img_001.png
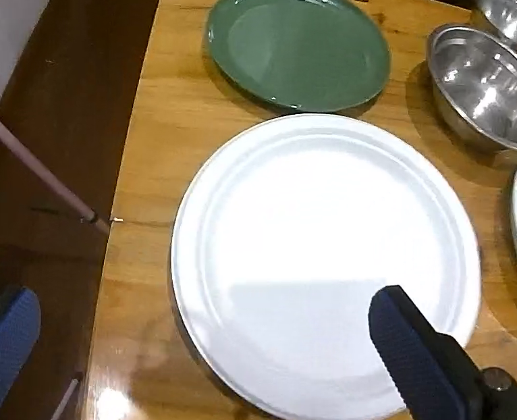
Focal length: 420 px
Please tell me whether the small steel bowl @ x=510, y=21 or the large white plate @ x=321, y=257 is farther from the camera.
That would be the small steel bowl.
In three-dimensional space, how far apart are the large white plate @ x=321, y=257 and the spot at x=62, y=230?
I'd say 83.9 cm.
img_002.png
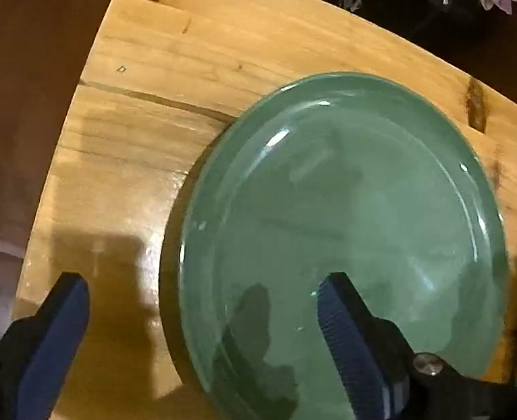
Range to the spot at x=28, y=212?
About 72.9 cm from the camera.
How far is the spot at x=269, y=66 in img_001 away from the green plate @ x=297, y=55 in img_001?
They're about 3.3 cm apart.
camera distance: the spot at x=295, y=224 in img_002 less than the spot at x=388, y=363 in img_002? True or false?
False
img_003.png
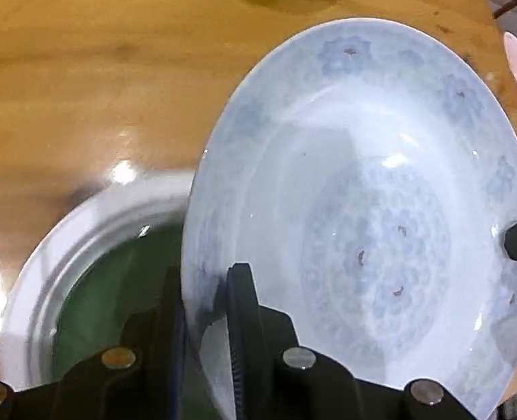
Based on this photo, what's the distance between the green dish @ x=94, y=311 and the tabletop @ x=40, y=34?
Roughly 18.5 cm.
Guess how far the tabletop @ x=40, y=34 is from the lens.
The depth is 23.4 cm.
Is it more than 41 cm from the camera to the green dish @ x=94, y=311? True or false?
False
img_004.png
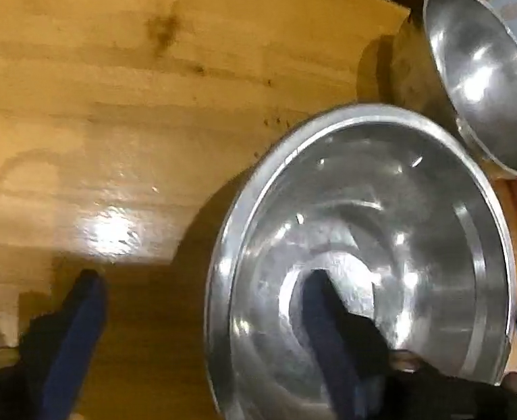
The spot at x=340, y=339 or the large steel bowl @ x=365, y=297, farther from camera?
My answer is the large steel bowl @ x=365, y=297.
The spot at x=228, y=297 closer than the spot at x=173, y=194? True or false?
True
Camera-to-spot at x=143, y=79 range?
The spot at x=143, y=79 sits about 16.4 cm away.
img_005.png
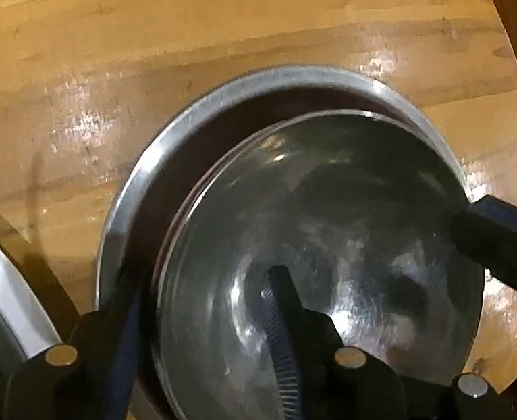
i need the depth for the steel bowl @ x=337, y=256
That's 14.4 cm.
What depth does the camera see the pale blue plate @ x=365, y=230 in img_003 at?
Roughly 16.0 cm.
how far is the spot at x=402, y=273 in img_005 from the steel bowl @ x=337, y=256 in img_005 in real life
About 2.7 cm apart.
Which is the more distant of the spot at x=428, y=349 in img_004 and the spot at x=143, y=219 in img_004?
The farther one is the spot at x=428, y=349 in img_004.
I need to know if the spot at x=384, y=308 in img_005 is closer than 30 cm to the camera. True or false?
True
